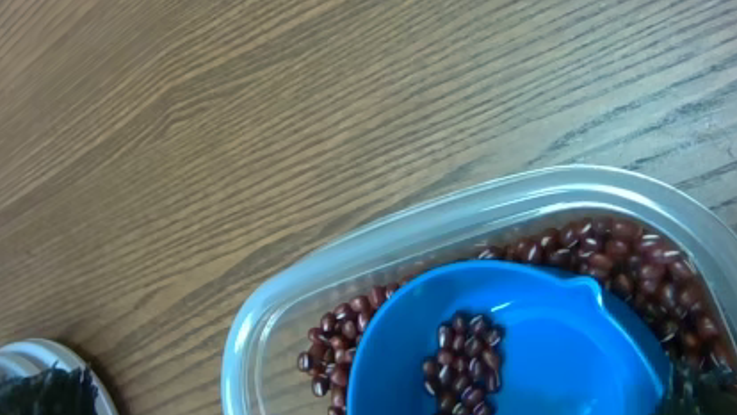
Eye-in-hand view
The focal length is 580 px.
[INFO] closest between point (32, 8) and point (680, 4): Point (680, 4)
[INFO] camera range to point (45, 198): 37.4 cm
[INFO] point (250, 392) distance to camera: 19.4 cm
[INFO] point (182, 54) z distance from camera: 31.3 cm
[INFO] point (563, 294) distance from viewpoint: 16.9 cm
[INFO] point (486, 139) depth (from camera): 22.4 cm
